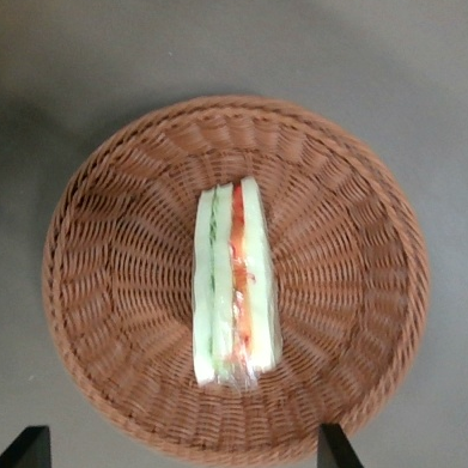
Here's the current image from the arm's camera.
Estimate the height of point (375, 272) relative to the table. 0.022 meters
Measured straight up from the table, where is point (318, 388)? 0.024 meters
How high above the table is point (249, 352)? 0.125 meters
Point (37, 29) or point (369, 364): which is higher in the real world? point (369, 364)
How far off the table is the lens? 0.389 meters
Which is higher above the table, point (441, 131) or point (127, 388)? point (127, 388)
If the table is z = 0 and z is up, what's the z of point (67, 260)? 0.046 meters
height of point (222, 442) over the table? 0.043 meters
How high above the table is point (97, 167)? 0.056 meters
